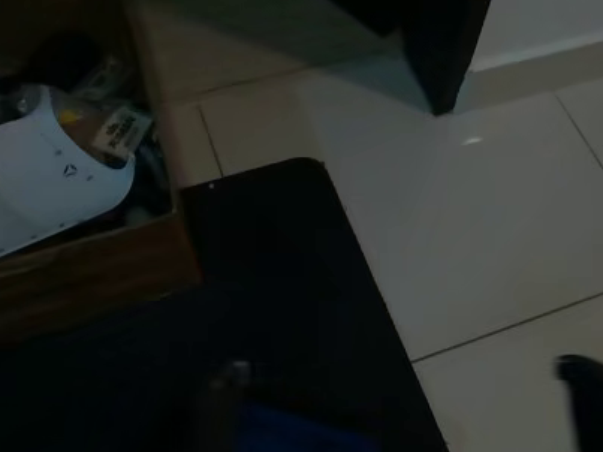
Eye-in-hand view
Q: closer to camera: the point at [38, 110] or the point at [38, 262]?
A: the point at [38, 262]
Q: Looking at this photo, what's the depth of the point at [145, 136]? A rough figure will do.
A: 0.57 meters
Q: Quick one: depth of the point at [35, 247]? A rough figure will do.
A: 0.48 meters
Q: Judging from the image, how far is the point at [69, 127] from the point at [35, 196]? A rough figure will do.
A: 0.07 meters
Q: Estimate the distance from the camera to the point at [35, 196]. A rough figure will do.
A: 0.52 meters
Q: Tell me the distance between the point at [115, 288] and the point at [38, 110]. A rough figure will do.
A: 0.17 meters
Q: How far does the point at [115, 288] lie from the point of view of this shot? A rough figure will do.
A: 0.53 meters
